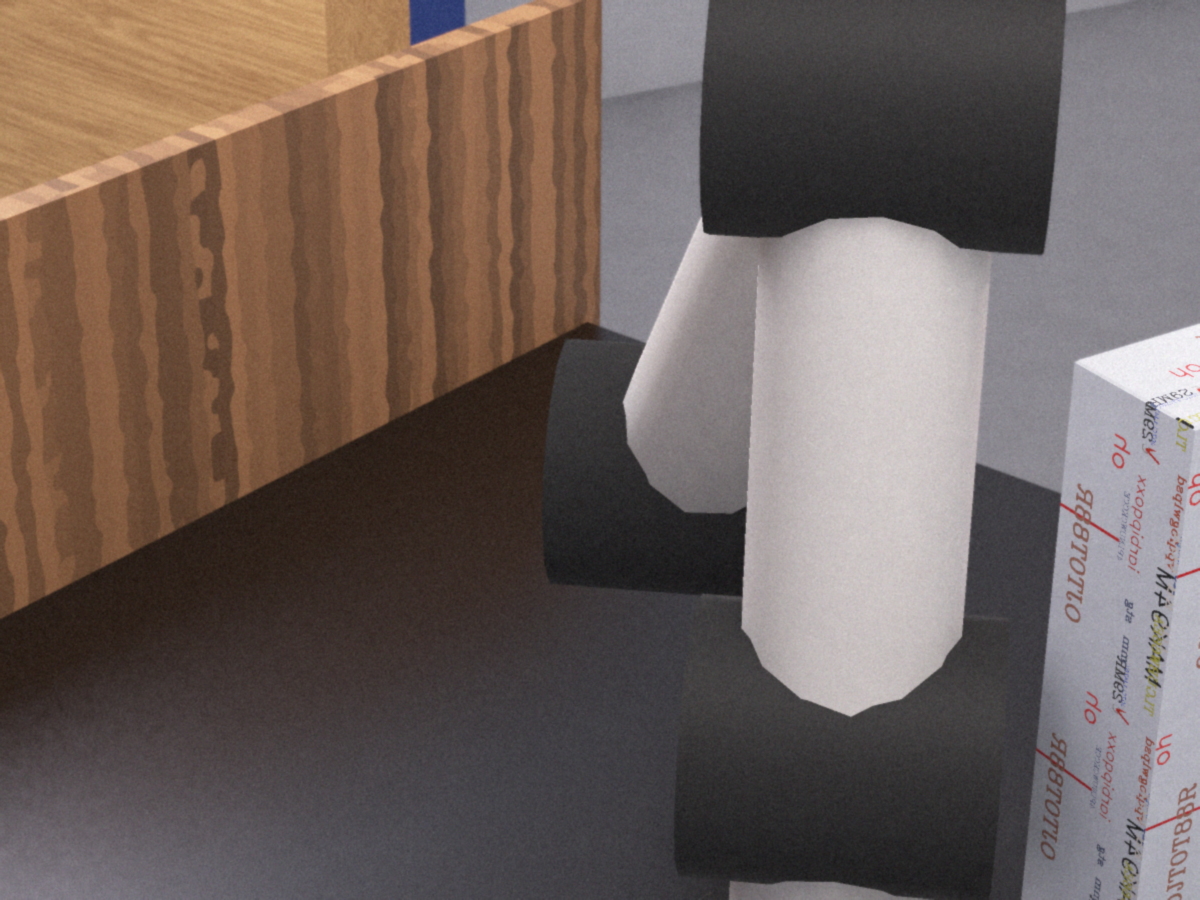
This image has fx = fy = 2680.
[request] Please report the distance between the lens and the point at (939, 820). [cm]
[reply] 91.1
[request] Between the point at (667, 762) and the point at (950, 337), which is at greater depth?
[reply] point at (667, 762)
[request] How far does the point at (966, 550) sit from the point at (667, 762)? [cm]
[reply] 30.2
[request] What is the direct line distance between the point at (1059, 813) and the point at (950, 337)? [cm]
[reply] 18.6
